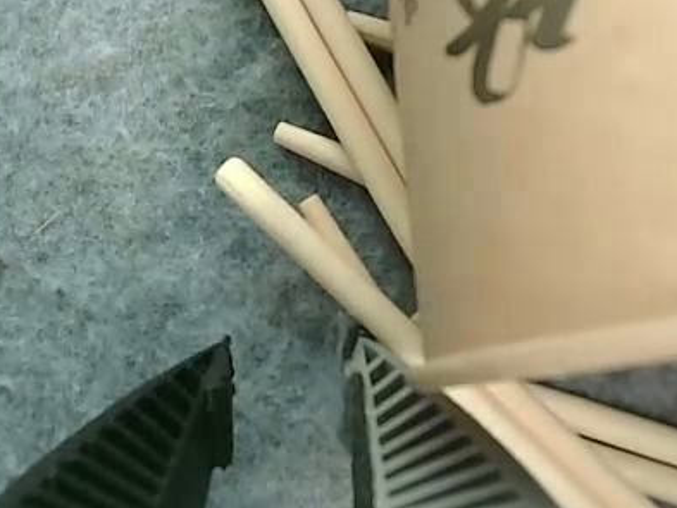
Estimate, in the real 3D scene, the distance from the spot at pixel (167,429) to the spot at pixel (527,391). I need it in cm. ~5.6 centimetres
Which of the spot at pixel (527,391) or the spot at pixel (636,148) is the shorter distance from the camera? The spot at pixel (636,148)
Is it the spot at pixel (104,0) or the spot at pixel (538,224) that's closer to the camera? The spot at pixel (538,224)
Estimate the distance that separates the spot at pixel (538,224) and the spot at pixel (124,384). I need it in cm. ~8.9 centimetres
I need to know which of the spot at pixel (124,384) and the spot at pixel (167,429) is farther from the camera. The spot at pixel (124,384)
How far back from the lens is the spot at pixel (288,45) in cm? ~13.4 centimetres
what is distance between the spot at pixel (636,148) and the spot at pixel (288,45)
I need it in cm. ~8.2 centimetres
